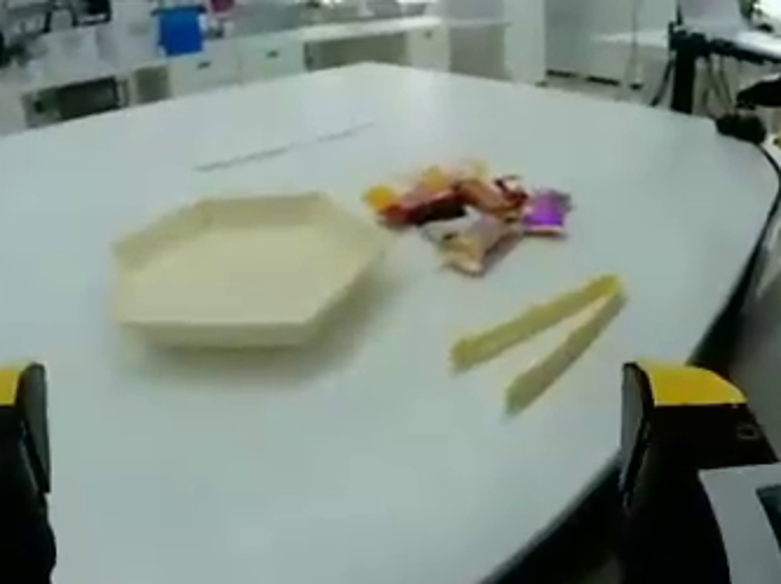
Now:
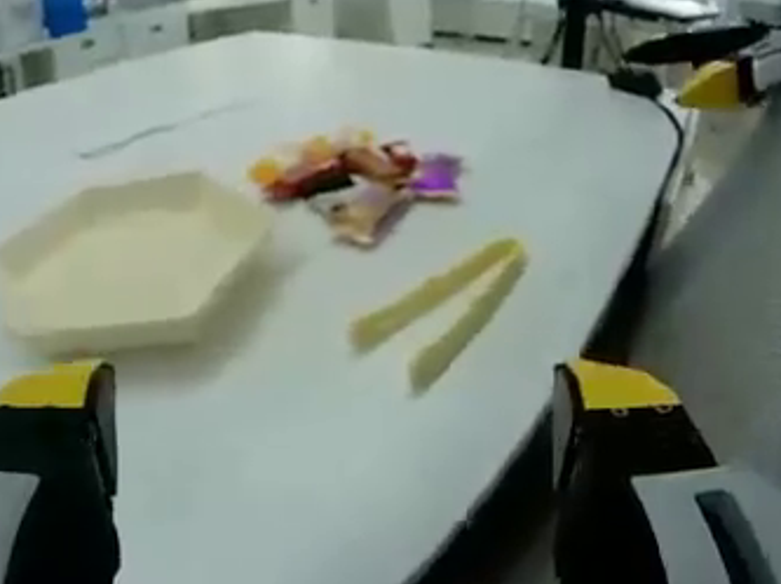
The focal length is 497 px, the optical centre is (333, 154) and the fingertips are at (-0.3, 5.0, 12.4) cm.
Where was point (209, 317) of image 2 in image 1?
[320, 326]
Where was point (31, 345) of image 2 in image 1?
[146, 337]
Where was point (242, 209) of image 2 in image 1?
[357, 230]
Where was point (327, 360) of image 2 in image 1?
[429, 375]
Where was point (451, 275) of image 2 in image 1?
[552, 306]
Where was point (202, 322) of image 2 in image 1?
[314, 330]
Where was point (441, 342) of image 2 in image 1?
[538, 368]
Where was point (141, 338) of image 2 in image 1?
[251, 339]
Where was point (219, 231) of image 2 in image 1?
[333, 247]
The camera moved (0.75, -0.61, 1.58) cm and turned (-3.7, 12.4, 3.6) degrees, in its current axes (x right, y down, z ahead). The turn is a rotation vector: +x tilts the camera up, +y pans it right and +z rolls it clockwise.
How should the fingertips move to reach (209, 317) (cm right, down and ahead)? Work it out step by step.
In image 1: (320, 326)
Lens distortion: too large to triangulate
Estimated depth ≈ 27.7 cm
Right of the camera ≈ -7.3 cm
Down from the camera ≈ 9.7 cm
From the fingertips = (right, down, depth) − fingertips = (-7.3, 9.7, 27.7) − (-0.3, 5.0, 12.4) = (-7.0, 4.7, 15.3) cm
Would the fingertips close on that exact spot? no
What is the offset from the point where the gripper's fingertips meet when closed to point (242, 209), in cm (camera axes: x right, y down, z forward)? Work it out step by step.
In image 1: (357, 230)
Lens distortion: too large to triangulate
Estimated depth ≈ 37.5 cm
Right of the camera = (x − centre x) × depth / focal length = (242 − 333) × 37.5 / 497 = -6.9 cm
Down from the camera = (y − centre y) × depth / focal length = (209 − 154) × 37.5 / 497 = 4.1 cm
From the fingertips = (right, down, depth) − fingertips = (-6.9, 4.1, 37.5) − (-0.3, 5.0, 12.4) = (-6.6, -0.9, 25.1) cm
Would the fingertips close on that exact spot? no
